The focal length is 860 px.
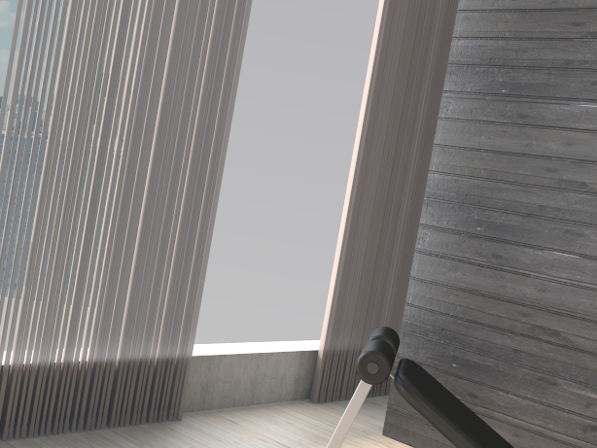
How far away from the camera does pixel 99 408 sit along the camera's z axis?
3.41m

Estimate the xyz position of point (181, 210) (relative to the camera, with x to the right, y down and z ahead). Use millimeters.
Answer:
(-495, -57, 3611)

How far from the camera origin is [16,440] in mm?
3118

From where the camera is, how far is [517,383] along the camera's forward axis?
12.3 ft

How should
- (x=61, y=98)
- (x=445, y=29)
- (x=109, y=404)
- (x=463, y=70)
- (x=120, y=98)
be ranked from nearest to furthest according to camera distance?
(x=61, y=98) < (x=120, y=98) < (x=109, y=404) < (x=463, y=70) < (x=445, y=29)

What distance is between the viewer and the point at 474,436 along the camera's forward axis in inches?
82.6

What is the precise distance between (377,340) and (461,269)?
71.6 inches

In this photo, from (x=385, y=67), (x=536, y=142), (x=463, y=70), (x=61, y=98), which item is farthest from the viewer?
(x=385, y=67)

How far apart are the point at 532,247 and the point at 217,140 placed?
1410 mm

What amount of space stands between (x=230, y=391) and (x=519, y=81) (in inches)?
75.9

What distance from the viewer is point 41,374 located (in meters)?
3.16

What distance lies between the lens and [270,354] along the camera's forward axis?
4.27 meters

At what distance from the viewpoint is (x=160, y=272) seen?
3549 mm

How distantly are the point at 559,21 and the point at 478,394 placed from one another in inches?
64.4

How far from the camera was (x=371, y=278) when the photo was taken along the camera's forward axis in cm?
468

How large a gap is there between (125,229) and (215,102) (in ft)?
2.25

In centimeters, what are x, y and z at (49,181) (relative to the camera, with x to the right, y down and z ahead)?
(-91, -16, 309)

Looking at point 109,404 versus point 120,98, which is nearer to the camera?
point 120,98

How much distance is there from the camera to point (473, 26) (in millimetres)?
3994

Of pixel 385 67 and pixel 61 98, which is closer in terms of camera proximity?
pixel 61 98

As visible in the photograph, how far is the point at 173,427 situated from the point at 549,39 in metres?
2.30

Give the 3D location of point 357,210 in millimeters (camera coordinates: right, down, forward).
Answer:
(301, -71, 4489)

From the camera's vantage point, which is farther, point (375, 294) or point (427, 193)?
point (375, 294)
